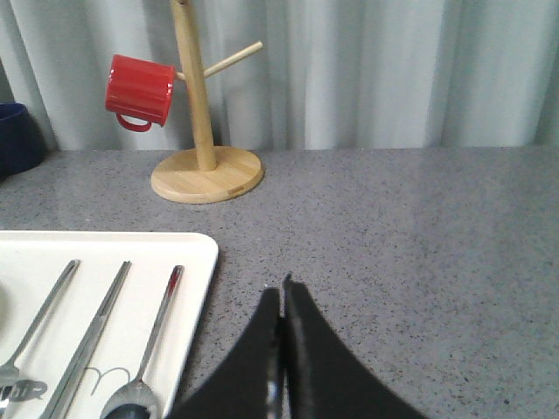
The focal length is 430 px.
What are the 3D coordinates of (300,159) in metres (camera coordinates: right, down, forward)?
(0.030, -0.072, 0.621)

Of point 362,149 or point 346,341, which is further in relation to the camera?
point 362,149

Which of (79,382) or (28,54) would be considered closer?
(79,382)

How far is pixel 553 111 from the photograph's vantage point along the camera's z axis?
621 millimetres

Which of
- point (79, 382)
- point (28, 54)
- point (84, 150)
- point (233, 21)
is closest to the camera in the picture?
point (79, 382)

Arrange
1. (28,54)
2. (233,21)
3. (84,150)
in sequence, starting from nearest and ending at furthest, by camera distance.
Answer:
(233,21) < (28,54) < (84,150)

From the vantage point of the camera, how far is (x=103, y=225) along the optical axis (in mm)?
490

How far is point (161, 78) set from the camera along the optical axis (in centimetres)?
47.5

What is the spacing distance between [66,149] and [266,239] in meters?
0.404

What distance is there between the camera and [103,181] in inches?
22.80

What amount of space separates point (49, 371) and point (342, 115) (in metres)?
0.476

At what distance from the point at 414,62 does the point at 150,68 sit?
13.54 inches

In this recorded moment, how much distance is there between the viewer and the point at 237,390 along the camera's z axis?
69 millimetres

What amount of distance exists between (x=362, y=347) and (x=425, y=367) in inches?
1.84

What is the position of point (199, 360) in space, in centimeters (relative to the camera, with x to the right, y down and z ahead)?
(-6.1, 11.5, 33.3)

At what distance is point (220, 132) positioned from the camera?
0.656 meters

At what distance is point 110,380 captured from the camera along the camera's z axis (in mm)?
321

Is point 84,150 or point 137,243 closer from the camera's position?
point 137,243

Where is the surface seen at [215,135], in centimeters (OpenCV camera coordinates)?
(-9.8, -11.4, 65.6)

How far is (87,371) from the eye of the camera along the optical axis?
32.8 cm

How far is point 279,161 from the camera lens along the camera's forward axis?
617mm

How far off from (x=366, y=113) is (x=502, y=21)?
0.664 ft

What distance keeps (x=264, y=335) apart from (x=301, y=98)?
56.3 centimetres
